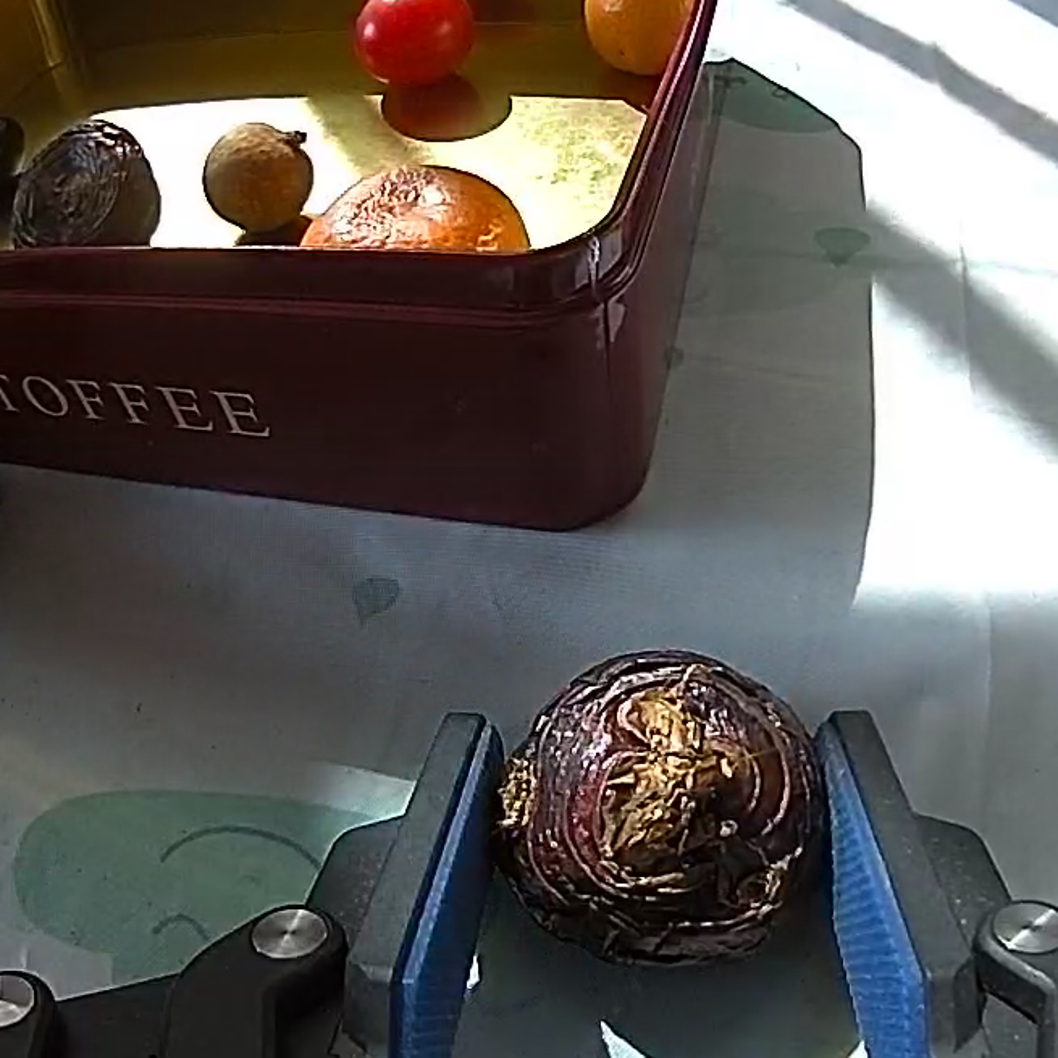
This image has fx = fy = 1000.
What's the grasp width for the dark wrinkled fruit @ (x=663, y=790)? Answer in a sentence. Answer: From the image, the width of the dark wrinkled fruit @ (x=663, y=790) is estimated at 3.6 centimeters.
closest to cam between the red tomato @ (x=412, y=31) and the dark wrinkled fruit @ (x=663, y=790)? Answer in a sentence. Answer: Comparing how far the red tomato @ (x=412, y=31) and the dark wrinkled fruit @ (x=663, y=790) are from the camera, the nearer is the dark wrinkled fruit.
